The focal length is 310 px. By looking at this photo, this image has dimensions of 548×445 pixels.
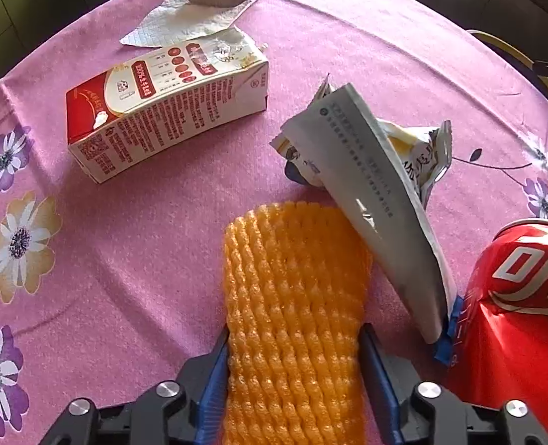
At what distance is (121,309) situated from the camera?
128 mm

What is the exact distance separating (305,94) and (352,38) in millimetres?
95

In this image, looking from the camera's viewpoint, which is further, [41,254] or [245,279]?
[41,254]

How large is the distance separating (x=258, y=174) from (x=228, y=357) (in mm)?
93

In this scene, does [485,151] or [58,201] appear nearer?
[58,201]

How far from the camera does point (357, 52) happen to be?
0.211 meters

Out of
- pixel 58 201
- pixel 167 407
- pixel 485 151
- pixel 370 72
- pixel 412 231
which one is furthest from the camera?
pixel 370 72

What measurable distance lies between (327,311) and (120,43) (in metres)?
0.276

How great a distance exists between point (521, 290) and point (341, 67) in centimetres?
18.6

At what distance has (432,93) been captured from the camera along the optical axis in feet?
0.645

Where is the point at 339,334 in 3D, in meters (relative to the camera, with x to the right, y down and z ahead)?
(0.022, 0.038, 0.099)

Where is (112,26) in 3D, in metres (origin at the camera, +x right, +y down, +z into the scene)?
(-0.157, -0.193, 0.220)

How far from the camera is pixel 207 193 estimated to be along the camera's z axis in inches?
6.04

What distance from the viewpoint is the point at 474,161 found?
0.171m

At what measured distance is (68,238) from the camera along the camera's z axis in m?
0.142

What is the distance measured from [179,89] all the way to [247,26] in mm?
135

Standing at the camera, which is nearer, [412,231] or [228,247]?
[412,231]

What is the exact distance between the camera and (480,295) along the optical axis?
0.101m

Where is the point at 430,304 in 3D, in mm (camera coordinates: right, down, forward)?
(58, 30, 100)

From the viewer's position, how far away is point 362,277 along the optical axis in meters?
0.112

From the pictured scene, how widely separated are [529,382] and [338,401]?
0.252 feet

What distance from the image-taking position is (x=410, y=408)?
0.209ft

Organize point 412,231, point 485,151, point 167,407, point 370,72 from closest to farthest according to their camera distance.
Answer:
1. point 167,407
2. point 412,231
3. point 485,151
4. point 370,72
